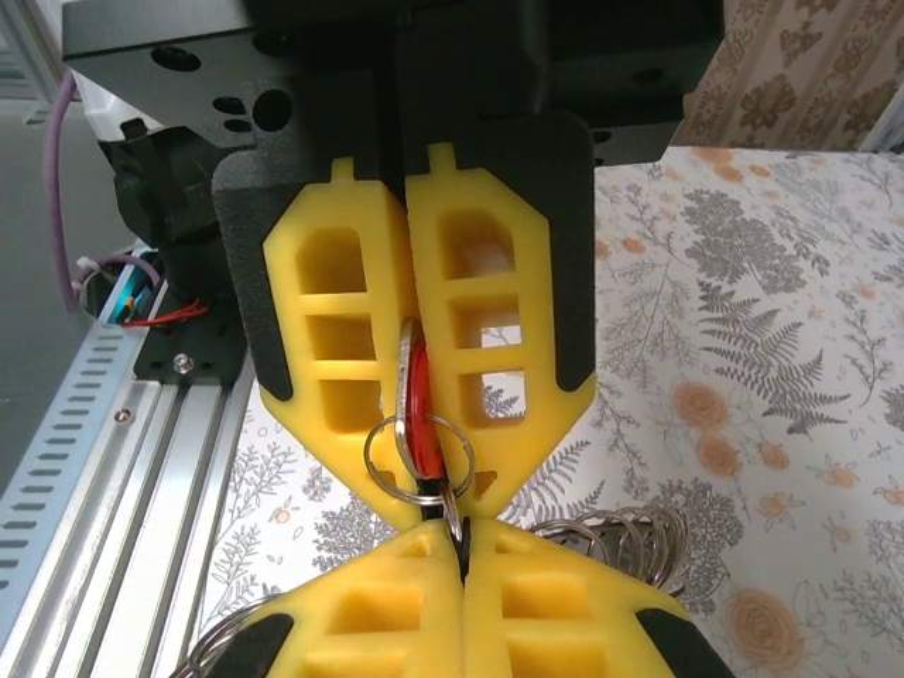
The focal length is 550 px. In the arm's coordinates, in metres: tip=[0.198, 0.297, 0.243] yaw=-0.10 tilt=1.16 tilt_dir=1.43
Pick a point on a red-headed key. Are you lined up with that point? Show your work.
Red-headed key: at (414, 408)
Spot straight below the gripper: below the picture
Error right in the picture: about -0.009 m
Error up in the picture: about 0.012 m
Picture right, in the arm's axes = (cos(yaw), sin(yaw)) = (cos(-0.10), sin(-0.10)) = (0.995, -0.100)
Picture up, in the arm's axes = (-sin(yaw), cos(yaw)) = (0.100, 0.995)
Move = error right * picture right + error up * picture up = -0.009 * (0.995, -0.100) + 0.012 * (0.100, 0.995) = (-0.008, 0.013) m
New position = tip + move = (0.198, 0.297) + (-0.008, 0.013) = (0.190, 0.310) m
Distance to move = sqrt((-0.008)^2 + 0.013^2) = 0.015 m
Lined up (within 0.02 m)? 0.015 < 0.02, so yes
